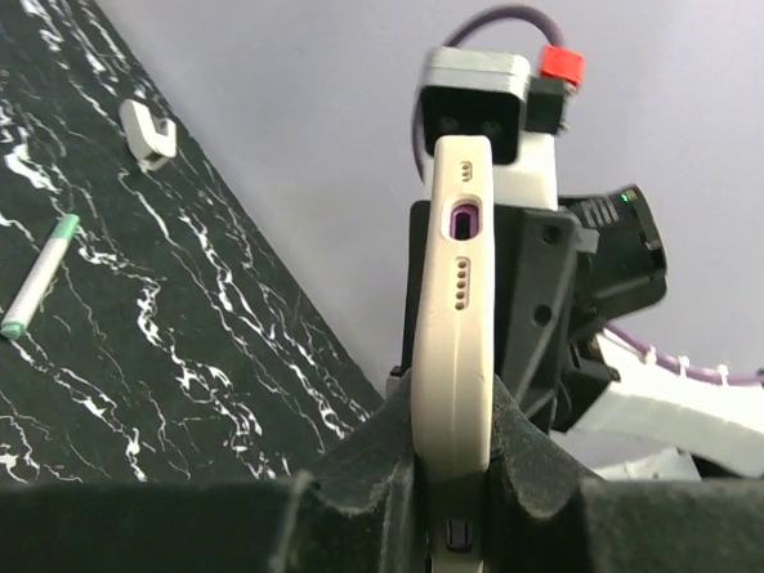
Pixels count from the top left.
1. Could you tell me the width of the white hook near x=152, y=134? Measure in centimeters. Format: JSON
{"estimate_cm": 4.8}
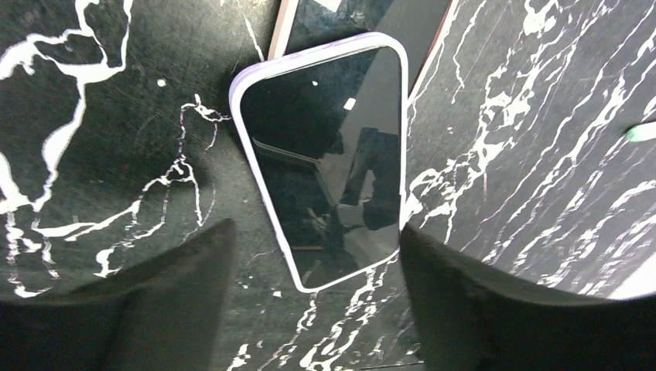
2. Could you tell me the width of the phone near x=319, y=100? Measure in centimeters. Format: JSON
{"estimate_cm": 7.7}
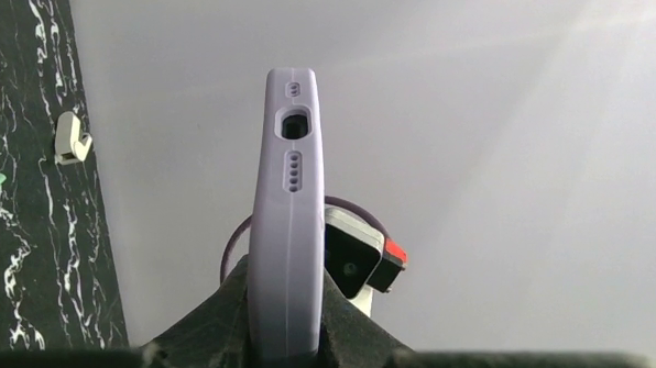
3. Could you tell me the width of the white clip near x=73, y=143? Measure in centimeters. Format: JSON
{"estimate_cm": 4.5}
